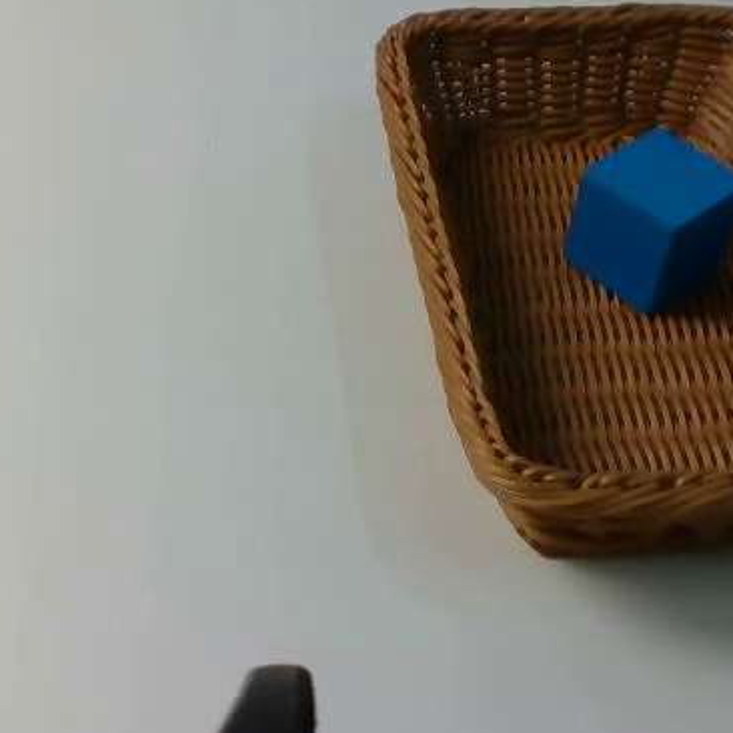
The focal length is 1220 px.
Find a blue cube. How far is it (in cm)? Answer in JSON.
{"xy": [659, 205], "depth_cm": 51.7}
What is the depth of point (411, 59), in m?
0.594
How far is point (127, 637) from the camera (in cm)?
44.6
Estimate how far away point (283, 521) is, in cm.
48.2
